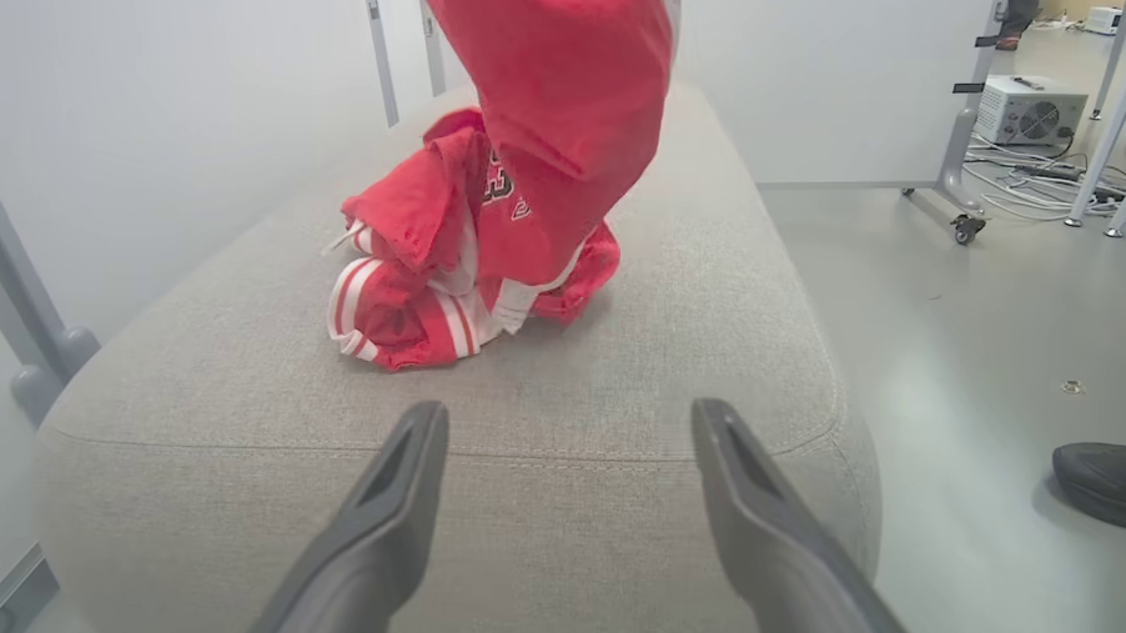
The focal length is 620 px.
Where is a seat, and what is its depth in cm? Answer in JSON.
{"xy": [531, 498], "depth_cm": 32.8}
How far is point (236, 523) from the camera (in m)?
0.343
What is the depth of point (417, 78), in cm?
145.9
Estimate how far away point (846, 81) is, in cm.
131.8
